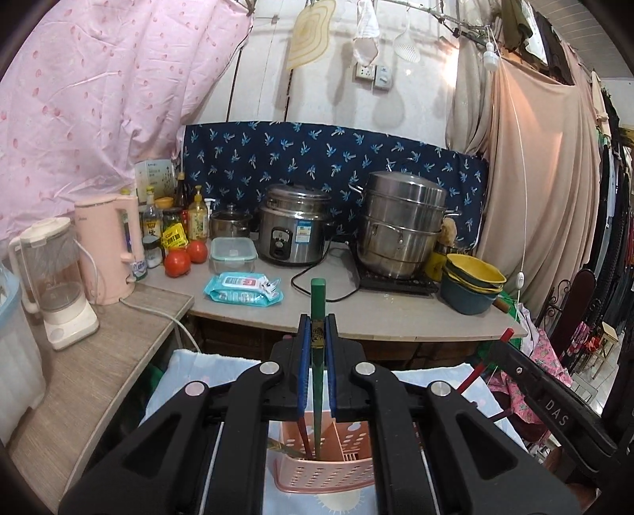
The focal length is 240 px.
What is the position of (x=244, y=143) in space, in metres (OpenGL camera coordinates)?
(-0.315, 0.490, -0.940)

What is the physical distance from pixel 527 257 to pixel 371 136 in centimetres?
101.2

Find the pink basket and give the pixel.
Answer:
(329, 472)

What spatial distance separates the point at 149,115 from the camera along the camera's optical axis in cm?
62.9

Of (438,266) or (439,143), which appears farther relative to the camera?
(439,143)

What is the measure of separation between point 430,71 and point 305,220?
3.459 feet

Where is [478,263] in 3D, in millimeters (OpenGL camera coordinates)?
(604, -25, -775)

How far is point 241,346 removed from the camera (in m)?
0.679

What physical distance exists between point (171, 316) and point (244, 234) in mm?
561

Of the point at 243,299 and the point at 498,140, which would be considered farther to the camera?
the point at 498,140

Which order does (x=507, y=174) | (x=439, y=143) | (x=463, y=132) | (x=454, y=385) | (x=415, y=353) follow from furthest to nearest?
(x=439, y=143) > (x=463, y=132) > (x=507, y=174) > (x=415, y=353) > (x=454, y=385)

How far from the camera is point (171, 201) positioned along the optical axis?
85.0 cm

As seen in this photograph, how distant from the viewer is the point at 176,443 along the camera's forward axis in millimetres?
38

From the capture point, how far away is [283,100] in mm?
961

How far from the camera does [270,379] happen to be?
6.9 centimetres

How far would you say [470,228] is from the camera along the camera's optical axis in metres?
0.940

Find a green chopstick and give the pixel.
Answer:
[317,317]

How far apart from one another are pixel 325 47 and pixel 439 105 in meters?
0.672

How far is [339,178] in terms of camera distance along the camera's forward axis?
0.990m
